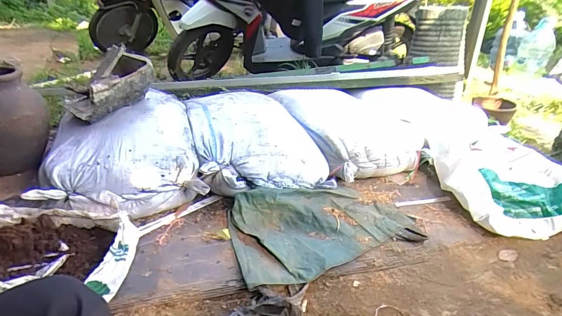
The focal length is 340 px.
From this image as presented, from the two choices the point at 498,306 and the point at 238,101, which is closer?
the point at 498,306

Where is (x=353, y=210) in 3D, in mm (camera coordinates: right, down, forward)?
(213, 156, 1014)

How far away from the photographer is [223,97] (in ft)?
4.720

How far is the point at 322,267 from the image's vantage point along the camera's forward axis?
0.782m

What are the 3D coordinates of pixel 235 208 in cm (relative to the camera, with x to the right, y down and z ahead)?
(-12.3, 13.9, 93.8)

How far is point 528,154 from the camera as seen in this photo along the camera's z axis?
119.6 cm

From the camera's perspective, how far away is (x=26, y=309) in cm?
29.9

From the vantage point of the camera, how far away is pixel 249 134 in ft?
3.757

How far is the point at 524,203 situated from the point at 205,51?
70.24 inches

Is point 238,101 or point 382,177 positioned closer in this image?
point 382,177

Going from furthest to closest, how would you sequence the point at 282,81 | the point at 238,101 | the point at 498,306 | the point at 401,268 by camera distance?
1. the point at 282,81
2. the point at 238,101
3. the point at 401,268
4. the point at 498,306

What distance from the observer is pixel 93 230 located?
2.847 feet

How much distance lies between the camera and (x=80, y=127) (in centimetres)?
105.1

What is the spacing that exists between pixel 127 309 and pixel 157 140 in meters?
0.507

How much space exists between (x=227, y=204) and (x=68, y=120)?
1.831ft

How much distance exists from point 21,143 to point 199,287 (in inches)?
27.94

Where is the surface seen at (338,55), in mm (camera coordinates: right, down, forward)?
(382, -680, 2276)

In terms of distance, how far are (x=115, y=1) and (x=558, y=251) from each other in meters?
2.437

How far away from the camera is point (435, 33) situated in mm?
1817

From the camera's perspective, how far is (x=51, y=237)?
0.817 m

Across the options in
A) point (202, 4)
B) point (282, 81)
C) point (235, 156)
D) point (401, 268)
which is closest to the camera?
point (401, 268)

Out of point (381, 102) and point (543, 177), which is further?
point (381, 102)

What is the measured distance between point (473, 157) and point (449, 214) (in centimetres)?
23.2
